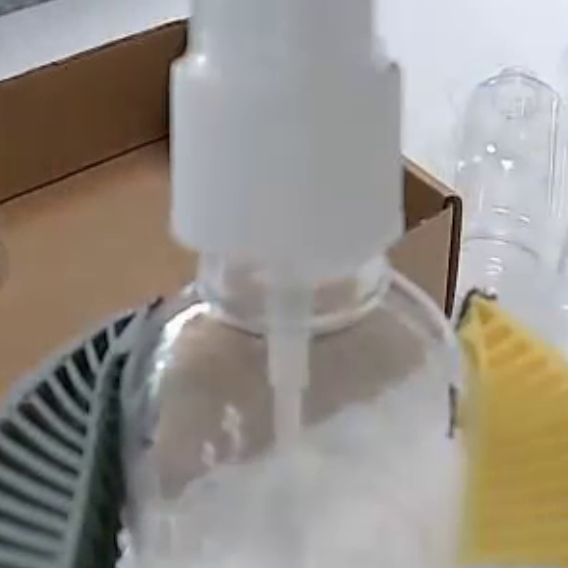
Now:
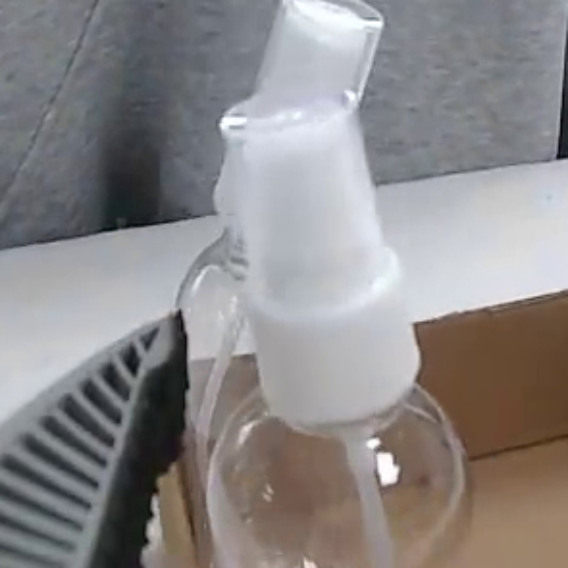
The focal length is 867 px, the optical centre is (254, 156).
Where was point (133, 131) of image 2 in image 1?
out of view
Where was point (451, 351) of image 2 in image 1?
[36, 94]
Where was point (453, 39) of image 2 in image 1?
out of view
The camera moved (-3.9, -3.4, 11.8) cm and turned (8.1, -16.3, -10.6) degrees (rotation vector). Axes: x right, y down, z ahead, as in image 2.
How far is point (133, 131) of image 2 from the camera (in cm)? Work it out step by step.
Same point in image 1: out of view, so can't triangulate
Depth ≈ 38.9 cm
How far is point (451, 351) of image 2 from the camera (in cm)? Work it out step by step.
Same point in image 1: (36, 94)
Lens distortion: small
Without the rotation = (36, 94) rotated by (-8.1, 16.3, 10.6) degrees = (290, 202)
Parallax in x = 290 - 451 = -161 px
Pixels from centre = 290 - 254 = 36 px
Depth = (focal length · move right - pixels from centre · move ahead) / parallax = (867 · (-3.9) - 36 · 11.8) / (-161) = (-3381.3 - 424.8) / (-161) = -3806.1 / (-161) = 23.6 cm
